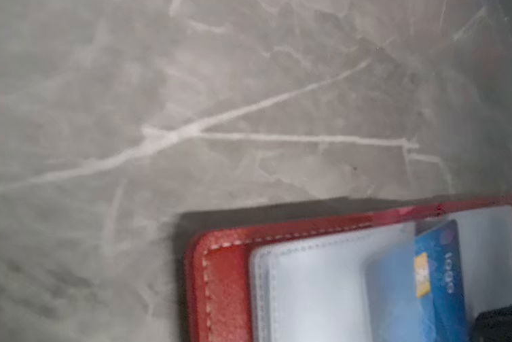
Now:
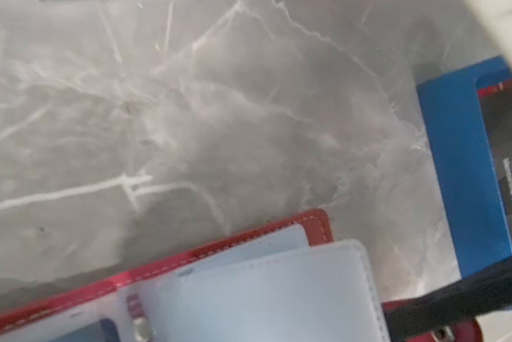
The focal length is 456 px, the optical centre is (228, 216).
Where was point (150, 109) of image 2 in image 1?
[424, 85]
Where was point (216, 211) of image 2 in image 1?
[451, 190]
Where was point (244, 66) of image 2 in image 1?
[480, 66]
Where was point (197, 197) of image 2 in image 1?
[442, 174]
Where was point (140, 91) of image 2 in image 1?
[421, 66]
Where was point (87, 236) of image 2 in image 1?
[378, 185]
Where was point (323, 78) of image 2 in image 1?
out of view
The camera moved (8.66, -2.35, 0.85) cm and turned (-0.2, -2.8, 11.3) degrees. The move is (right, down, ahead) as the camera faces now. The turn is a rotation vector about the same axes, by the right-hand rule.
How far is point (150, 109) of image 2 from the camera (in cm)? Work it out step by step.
In image 1: (424, 85)
Lens distortion: small, but non-square pixels can throw off triangulation
Depth by eye ≈ 13.8 cm
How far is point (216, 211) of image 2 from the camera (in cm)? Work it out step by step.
In image 1: (451, 190)
Lens distortion: small
Corrected for the turn = (451, 190) rotated by (0.2, 2.8, -11.3) degrees = (469, 141)
Disparity in x = 469 - 216 = 253 px
Pixels from centre = 469 - 228 = 241 px
Depth = (focal length · move right - pixels from centre · move ahead) / disparity = (456 · 8.66 - 241 · 0.85) / 253 = (3948.96 - 204.85) / 253 = 3744.11 / 253 = 14.8 cm
